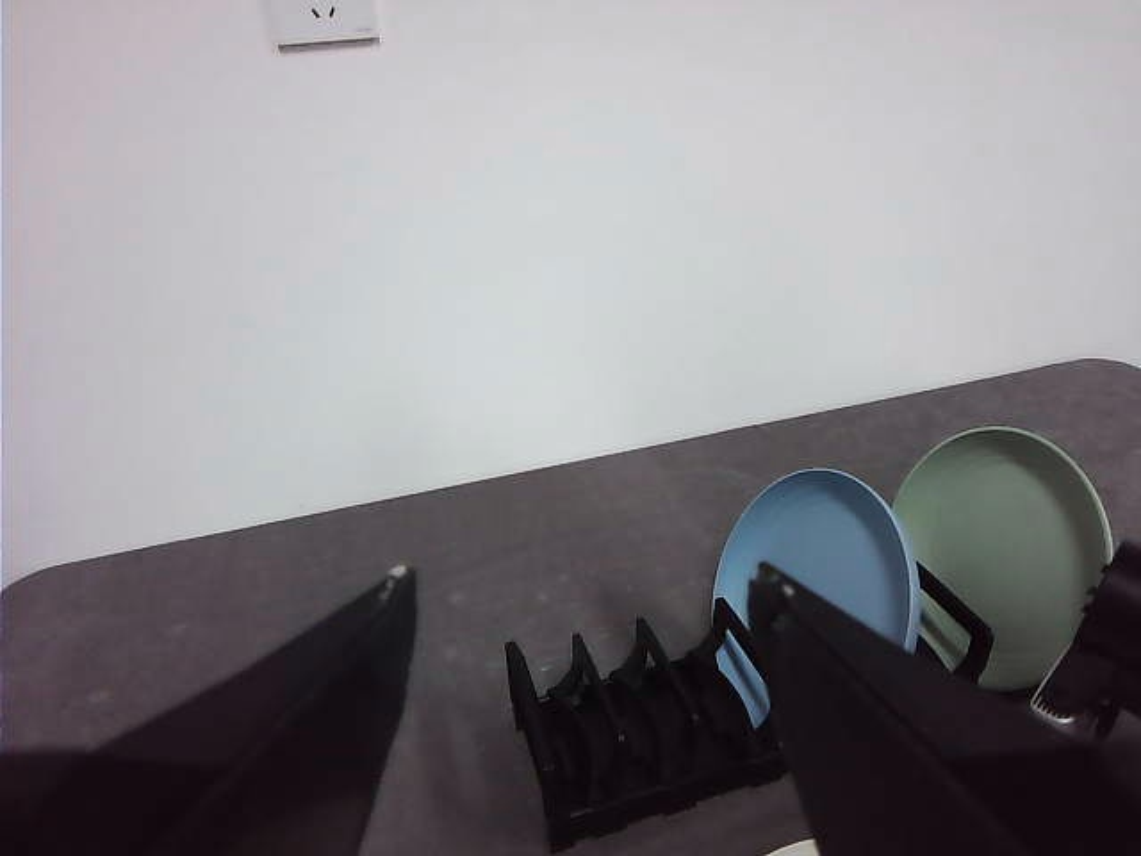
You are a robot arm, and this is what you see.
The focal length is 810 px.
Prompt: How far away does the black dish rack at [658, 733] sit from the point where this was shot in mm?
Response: 585

